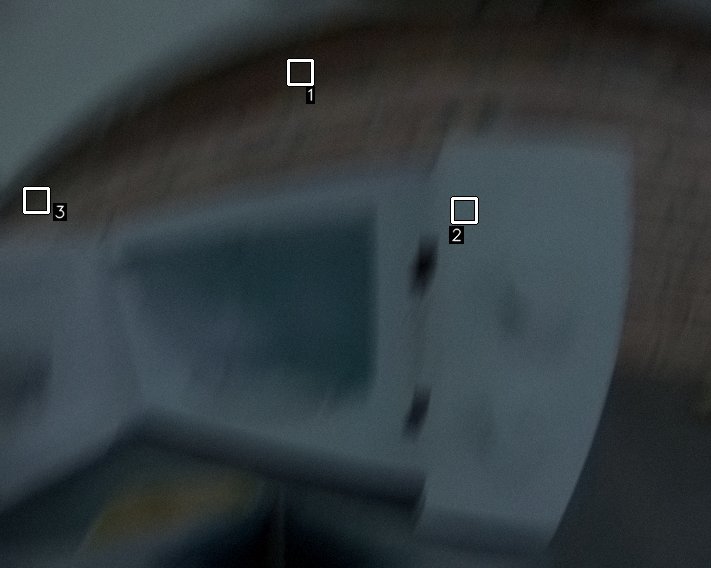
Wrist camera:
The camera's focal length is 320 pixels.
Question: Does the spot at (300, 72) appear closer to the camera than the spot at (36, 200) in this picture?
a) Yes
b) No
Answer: a

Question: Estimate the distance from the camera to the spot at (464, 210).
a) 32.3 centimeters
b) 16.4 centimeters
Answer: b

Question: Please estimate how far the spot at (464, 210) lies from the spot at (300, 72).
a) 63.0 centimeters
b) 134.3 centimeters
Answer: a

